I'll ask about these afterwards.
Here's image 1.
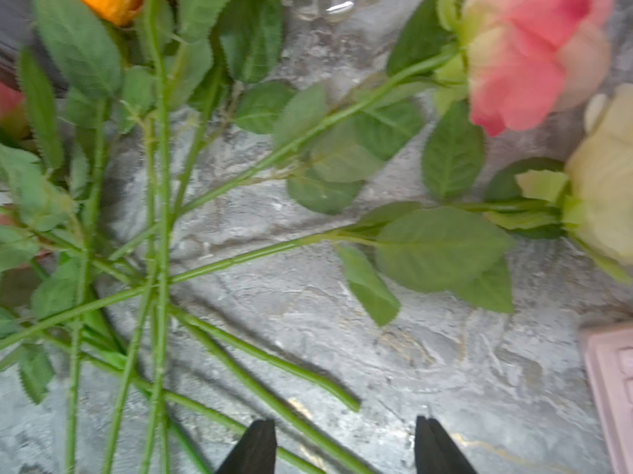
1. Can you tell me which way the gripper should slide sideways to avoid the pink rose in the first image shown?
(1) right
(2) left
2
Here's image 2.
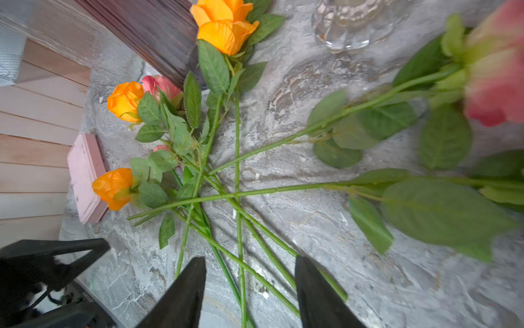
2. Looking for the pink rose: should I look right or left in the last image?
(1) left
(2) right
1
